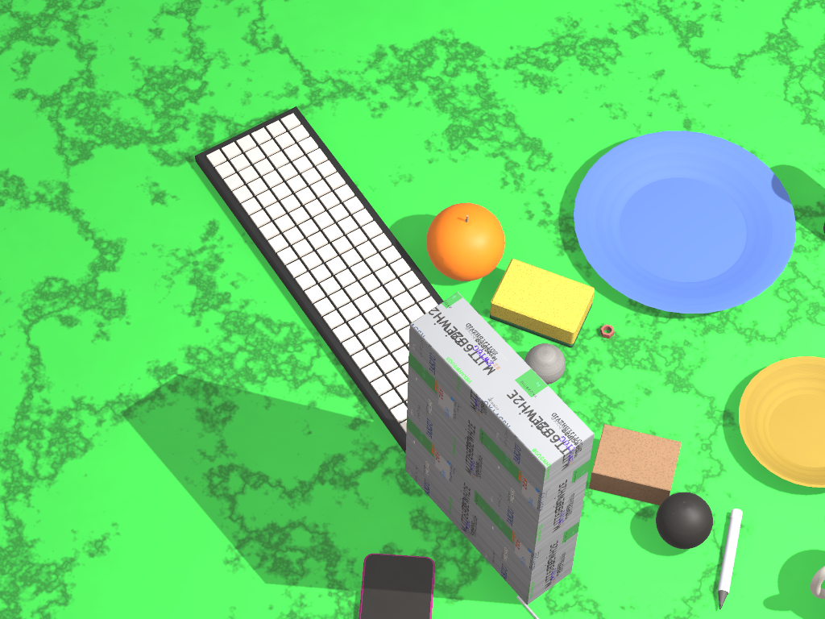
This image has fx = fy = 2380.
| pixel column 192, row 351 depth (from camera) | 250 cm. |
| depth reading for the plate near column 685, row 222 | 259 cm. |
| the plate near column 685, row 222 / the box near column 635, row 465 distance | 33 cm. |
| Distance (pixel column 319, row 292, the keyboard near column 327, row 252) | 5 cm. |
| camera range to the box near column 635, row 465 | 239 cm. |
